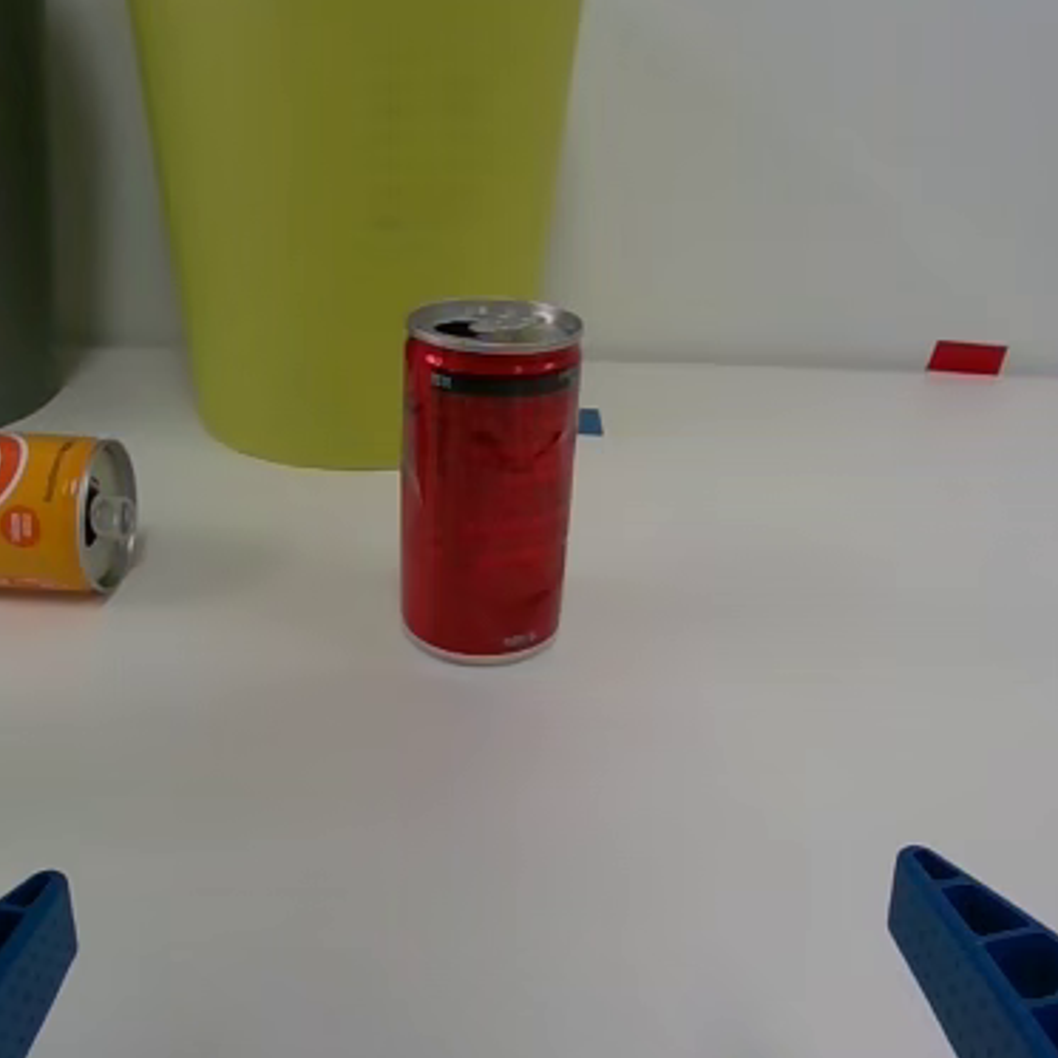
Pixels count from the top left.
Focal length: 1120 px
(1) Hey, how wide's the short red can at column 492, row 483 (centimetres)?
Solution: Roughly 5.3 centimetres
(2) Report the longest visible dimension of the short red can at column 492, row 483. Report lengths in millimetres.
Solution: Roughly 113 millimetres
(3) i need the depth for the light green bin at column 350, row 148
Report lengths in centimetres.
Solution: Roughly 42.4 centimetres
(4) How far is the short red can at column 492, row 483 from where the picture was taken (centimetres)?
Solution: Roughly 32.1 centimetres
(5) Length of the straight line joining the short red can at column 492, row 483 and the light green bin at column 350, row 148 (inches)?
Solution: Roughly 7.0 inches
